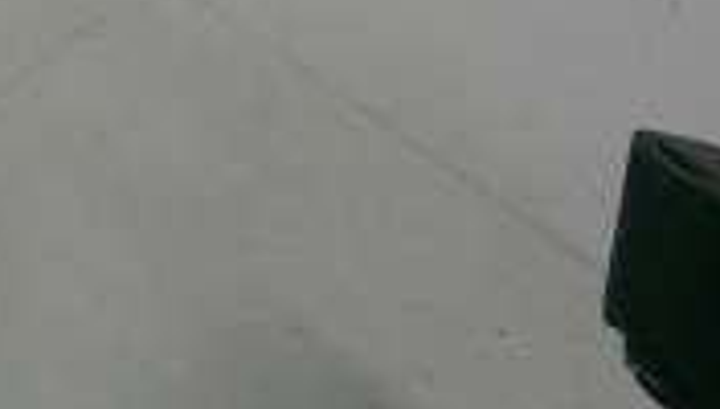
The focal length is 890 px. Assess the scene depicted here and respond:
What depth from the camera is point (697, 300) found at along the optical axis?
91 millimetres

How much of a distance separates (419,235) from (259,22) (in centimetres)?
5.5

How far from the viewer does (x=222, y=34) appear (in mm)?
173

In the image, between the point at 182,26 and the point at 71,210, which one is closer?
the point at 71,210

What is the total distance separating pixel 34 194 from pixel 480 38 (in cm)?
9.5

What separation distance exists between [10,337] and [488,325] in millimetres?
76

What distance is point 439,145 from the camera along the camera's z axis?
6.66 inches

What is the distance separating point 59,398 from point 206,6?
0.281 ft

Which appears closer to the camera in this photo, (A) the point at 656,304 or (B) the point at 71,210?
(A) the point at 656,304

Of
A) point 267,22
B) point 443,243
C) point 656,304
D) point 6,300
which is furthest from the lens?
point 267,22

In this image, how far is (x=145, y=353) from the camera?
135 mm

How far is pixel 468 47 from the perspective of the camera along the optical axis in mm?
185

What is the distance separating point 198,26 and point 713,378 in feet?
0.383

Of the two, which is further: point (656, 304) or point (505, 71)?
point (505, 71)

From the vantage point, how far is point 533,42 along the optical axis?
0.189 m

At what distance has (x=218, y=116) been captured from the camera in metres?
0.162

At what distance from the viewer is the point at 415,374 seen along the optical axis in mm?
143

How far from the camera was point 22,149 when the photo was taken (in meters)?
0.149

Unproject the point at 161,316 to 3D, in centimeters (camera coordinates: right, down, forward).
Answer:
(-3.1, 1.8, 13.8)

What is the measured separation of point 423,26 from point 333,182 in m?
0.045

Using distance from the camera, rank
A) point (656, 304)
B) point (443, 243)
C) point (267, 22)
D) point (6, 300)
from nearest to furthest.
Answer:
1. point (656, 304)
2. point (6, 300)
3. point (443, 243)
4. point (267, 22)

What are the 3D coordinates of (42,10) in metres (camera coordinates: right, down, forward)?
(-0.063, -0.039, 0.167)

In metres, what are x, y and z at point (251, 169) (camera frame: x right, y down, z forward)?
(-0.020, -0.006, 0.157)
